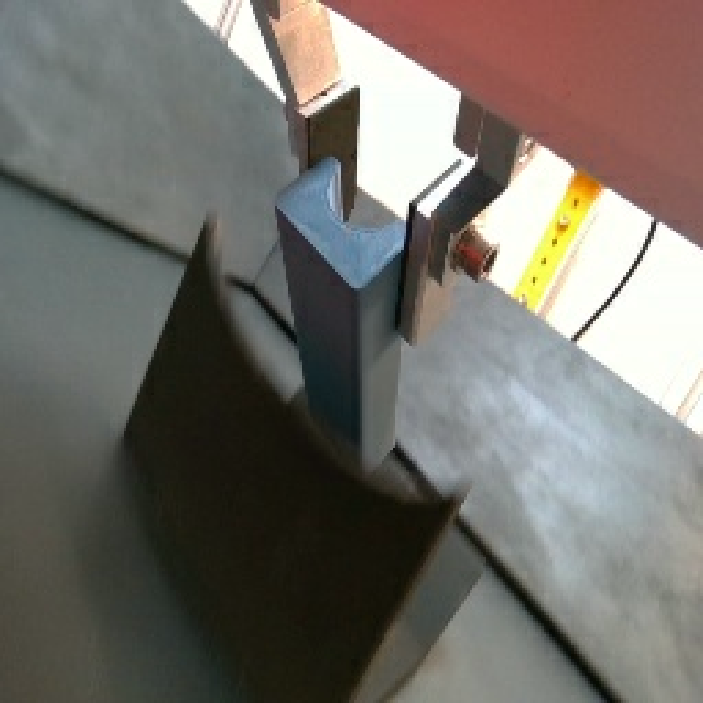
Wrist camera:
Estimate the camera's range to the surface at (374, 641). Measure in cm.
10.6 centimetres
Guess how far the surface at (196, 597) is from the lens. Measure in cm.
13.8 centimetres
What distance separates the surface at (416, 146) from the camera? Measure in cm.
63.7 centimetres
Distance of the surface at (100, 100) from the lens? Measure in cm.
34.1 centimetres
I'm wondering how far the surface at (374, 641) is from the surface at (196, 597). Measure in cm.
6.4 centimetres
